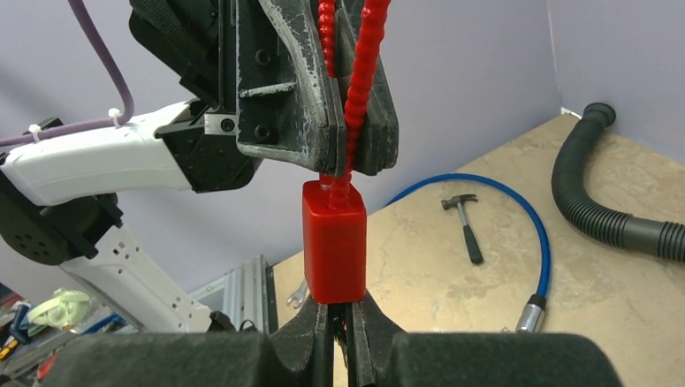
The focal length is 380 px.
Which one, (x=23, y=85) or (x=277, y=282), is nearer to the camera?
(x=23, y=85)

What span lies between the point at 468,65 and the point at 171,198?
635 mm

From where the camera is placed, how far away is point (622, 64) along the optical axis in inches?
24.24

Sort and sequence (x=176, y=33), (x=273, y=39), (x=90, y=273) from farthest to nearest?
(x=90, y=273)
(x=176, y=33)
(x=273, y=39)

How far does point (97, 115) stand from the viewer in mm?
656

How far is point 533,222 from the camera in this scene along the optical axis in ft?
2.006

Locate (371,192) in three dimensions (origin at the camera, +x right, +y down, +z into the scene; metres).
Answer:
(0.063, -0.003, 0.835)

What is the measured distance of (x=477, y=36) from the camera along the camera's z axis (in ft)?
2.353

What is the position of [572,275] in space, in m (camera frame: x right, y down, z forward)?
(0.316, 0.112, 0.518)

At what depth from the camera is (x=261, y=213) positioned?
815mm

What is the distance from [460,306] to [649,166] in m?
0.380

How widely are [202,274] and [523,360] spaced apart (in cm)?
91.2

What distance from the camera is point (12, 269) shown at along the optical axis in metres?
0.894

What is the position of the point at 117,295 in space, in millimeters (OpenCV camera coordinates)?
(-266, 121, 451)

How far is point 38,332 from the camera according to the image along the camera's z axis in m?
1.109

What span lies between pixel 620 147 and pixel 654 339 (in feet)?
1.196

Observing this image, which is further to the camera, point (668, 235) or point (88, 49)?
point (88, 49)

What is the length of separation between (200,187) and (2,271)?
927 mm

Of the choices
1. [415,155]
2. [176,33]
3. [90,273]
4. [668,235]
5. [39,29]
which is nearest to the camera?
[176,33]

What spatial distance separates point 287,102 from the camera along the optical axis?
0.147m

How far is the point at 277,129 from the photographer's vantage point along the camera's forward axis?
0.159 metres

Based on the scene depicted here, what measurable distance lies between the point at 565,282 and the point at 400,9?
1.667ft

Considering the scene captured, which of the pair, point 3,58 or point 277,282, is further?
point 277,282
